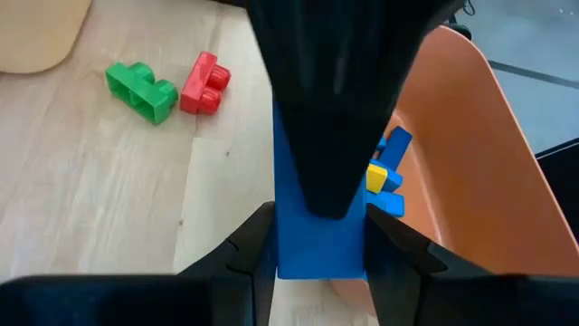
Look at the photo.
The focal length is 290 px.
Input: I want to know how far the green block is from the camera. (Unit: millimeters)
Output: 283
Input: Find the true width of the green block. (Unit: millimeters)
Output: 41
